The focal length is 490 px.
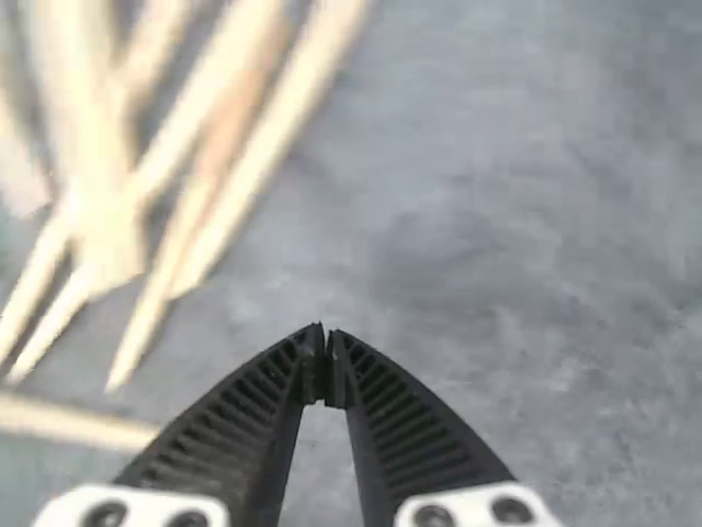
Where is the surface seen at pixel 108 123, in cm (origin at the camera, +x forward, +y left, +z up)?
(12.1, 6.2, 3.4)

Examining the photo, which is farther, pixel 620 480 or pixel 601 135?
pixel 620 480

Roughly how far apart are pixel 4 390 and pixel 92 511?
3.79 inches

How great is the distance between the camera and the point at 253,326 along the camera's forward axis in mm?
141

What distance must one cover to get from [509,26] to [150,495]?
0.415 feet

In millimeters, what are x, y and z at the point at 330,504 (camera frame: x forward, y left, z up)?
(157, 10, -76)

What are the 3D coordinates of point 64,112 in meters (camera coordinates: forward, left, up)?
(0.120, 0.072, 0.037)

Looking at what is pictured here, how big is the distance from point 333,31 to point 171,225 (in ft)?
0.210

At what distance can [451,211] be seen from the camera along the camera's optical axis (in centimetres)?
13.5

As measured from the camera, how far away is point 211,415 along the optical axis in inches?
3.67

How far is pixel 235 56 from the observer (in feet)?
0.387

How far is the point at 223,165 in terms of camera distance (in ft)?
0.414

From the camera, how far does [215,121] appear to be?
0.123 meters

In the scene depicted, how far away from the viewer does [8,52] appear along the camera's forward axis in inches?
4.78

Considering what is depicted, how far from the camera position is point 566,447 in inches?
6.00

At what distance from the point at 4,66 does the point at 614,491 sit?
211mm

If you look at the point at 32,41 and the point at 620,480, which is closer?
the point at 32,41

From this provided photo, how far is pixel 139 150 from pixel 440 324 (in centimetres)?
9.3

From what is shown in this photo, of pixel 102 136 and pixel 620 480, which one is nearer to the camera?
pixel 102 136

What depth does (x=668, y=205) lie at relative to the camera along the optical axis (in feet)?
0.447

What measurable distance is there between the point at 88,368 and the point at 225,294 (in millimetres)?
46
